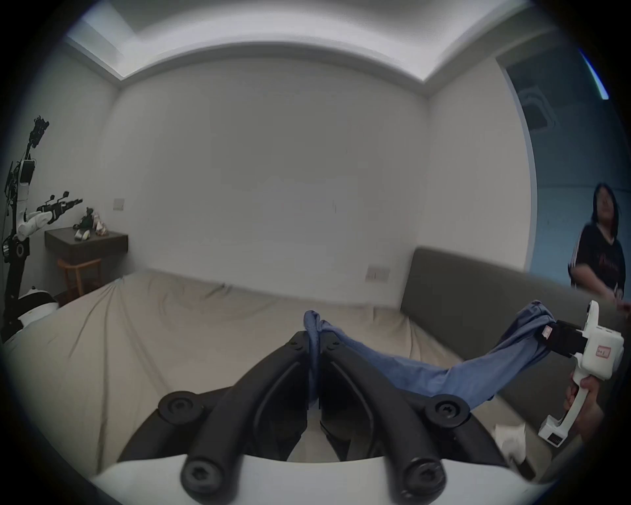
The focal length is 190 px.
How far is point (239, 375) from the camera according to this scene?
0.488 meters

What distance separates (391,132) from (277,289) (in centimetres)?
141.0

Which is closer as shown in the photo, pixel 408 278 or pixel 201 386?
pixel 201 386

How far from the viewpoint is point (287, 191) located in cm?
112.6

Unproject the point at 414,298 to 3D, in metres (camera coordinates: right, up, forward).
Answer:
(0.677, -0.306, 1.140)

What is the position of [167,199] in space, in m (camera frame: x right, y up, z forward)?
(-1.066, 0.391, 1.033)

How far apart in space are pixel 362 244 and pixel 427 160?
0.880 metres

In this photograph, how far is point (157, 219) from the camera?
3.427 feet

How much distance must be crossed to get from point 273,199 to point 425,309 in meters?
1.180

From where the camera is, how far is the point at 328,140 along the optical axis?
3.606 ft

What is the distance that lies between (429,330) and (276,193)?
1264mm

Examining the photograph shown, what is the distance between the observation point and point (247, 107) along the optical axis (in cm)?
99.7

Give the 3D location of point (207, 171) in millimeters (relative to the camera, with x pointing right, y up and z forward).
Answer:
(-725, 548, 1043)

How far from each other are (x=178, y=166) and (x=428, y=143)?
192.6 cm

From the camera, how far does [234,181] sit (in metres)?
1.077

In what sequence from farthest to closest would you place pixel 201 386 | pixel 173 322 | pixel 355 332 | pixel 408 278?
pixel 408 278
pixel 355 332
pixel 173 322
pixel 201 386

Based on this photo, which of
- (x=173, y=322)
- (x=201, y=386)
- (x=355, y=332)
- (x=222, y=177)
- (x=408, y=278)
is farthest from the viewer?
(x=408, y=278)

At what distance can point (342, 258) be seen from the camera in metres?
1.232

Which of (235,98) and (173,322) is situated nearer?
(173,322)

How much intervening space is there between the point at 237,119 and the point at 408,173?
1277mm

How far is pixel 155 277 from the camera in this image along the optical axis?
3.212 ft

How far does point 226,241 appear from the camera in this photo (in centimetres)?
113.3

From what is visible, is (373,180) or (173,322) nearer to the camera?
(173,322)
